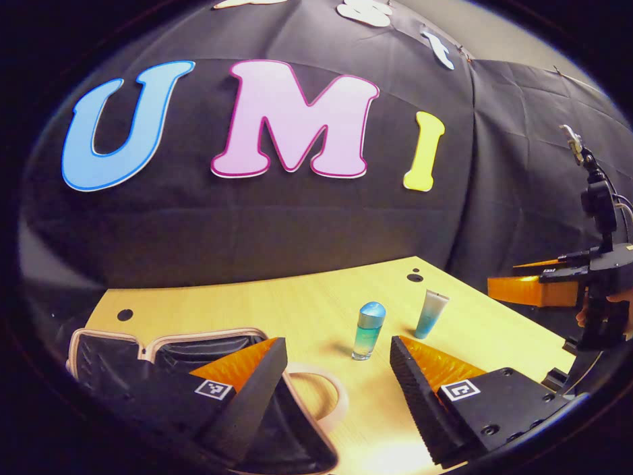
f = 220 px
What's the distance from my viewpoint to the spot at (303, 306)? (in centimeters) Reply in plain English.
In this image, the depth of the spot at (303, 306) is roughly 50.8 cm.
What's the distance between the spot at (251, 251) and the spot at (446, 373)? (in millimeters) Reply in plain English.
The spot at (446, 373) lies at a distance from the spot at (251, 251) of about 508 mm.
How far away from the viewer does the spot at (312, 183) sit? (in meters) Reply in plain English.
In camera coordinates, the spot at (312, 183) has a depth of 0.497 m.
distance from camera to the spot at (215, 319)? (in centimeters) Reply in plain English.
The spot at (215, 319) has a depth from the camera of 43.5 cm.
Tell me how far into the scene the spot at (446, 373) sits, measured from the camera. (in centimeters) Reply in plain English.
Along the camera's viewing axis, the spot at (446, 373) is 7.4 cm out.
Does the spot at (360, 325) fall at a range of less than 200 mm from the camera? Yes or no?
no
